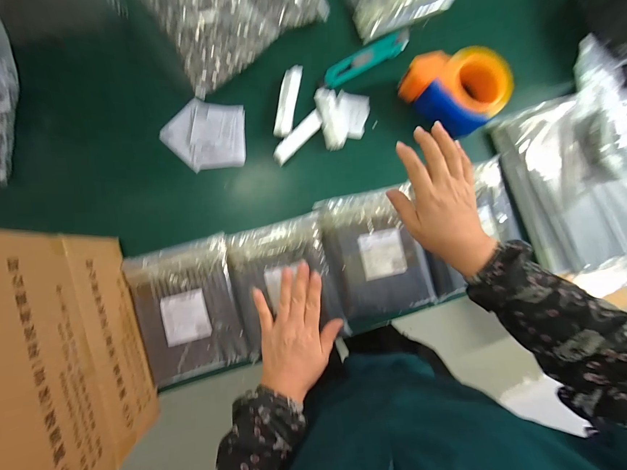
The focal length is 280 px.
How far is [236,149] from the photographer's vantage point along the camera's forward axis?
0.43 metres

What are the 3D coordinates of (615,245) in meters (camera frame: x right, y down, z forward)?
(0.466, 0.016, 0.431)

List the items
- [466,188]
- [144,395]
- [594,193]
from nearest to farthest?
[466,188], [144,395], [594,193]

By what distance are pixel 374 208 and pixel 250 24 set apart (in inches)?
12.58

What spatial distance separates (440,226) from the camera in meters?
0.30

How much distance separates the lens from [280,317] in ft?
1.15

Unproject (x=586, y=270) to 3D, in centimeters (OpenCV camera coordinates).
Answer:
(41.9, 5.4, 42.9)

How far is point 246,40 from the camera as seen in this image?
0.41 meters

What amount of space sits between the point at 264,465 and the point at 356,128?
45.1 centimetres

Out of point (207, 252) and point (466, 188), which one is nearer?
point (466, 188)

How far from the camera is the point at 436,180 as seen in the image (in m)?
0.30

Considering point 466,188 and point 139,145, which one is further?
point 139,145

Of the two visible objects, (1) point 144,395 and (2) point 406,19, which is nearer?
(1) point 144,395

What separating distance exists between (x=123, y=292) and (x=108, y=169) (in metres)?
0.26

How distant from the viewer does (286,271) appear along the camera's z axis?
1.185 ft

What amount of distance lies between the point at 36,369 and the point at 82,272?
125 mm

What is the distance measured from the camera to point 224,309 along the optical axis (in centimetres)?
40.4

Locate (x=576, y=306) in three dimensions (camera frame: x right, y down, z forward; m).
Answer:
(0.236, 0.064, 0.251)

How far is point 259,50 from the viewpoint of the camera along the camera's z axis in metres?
0.42

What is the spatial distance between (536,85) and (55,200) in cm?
91.4

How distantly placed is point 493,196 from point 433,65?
21.2 centimetres

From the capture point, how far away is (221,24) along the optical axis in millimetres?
400

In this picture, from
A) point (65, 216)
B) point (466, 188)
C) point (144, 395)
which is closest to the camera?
point (466, 188)
